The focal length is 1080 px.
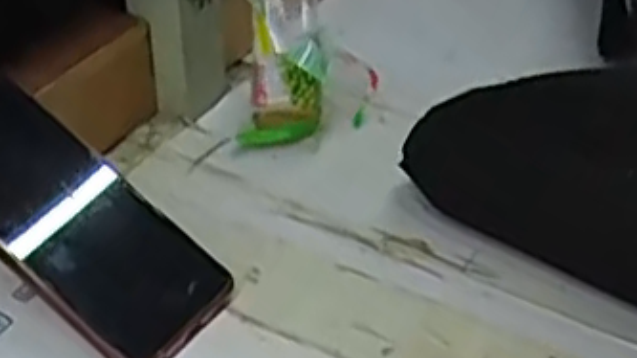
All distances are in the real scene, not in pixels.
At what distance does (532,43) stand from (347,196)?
0.710 feet

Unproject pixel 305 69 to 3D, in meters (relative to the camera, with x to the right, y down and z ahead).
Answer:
(-0.008, -0.064, 0.631)

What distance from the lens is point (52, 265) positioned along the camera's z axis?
49.1 centimetres

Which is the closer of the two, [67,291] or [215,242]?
[67,291]

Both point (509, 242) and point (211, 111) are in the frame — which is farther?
point (211, 111)

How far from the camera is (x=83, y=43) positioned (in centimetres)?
61.8

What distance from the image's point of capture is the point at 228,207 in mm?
587

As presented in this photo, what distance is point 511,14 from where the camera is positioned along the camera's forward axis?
755mm

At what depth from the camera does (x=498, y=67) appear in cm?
71.9

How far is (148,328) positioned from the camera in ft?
1.600

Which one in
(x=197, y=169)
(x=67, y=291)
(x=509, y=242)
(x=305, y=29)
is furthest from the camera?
(x=305, y=29)

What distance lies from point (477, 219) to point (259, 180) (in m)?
0.127

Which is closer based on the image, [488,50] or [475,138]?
[475,138]

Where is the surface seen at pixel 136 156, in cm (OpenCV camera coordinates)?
(-10.8, -1.4, 63.4)

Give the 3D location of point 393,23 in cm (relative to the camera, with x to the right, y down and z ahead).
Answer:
(5.2, -10.9, 76.3)

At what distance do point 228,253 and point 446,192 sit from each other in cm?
11.7

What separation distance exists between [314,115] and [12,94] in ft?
0.577

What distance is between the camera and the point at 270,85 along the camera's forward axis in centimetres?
62.8

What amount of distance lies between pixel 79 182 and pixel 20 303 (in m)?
0.066

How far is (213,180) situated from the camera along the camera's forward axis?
0.608 meters

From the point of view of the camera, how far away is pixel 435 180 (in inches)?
22.00

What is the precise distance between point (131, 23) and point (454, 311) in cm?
26.8

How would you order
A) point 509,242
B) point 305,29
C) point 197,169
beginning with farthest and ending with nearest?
point 305,29
point 197,169
point 509,242
